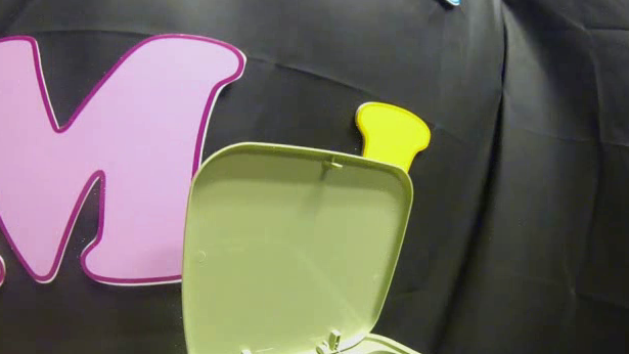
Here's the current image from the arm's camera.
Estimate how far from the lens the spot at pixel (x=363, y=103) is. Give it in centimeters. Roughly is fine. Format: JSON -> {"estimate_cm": 46}
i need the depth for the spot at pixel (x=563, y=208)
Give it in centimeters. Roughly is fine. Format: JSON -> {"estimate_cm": 61}
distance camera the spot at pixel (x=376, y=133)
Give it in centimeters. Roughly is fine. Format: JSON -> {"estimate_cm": 47}
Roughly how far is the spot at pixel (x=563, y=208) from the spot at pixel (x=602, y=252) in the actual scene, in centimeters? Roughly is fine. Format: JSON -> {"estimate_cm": 16}
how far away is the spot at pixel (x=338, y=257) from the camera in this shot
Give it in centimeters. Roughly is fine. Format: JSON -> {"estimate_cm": 24}
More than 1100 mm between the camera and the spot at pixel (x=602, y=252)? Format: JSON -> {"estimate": false}
